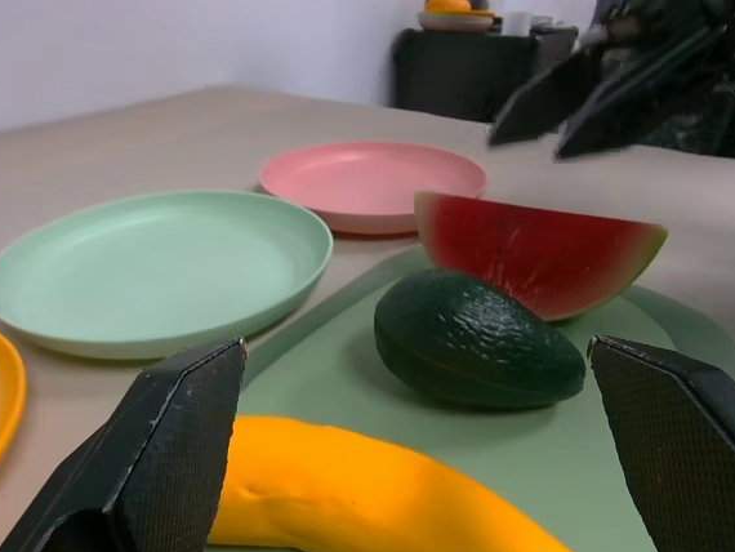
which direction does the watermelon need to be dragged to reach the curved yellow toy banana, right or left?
left
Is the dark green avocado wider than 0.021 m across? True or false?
True.
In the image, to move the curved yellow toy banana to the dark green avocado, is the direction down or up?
up
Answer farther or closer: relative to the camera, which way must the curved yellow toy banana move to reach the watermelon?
farther
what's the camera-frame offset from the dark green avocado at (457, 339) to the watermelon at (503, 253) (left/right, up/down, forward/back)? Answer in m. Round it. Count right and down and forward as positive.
[0.04, -0.04, 0.07]
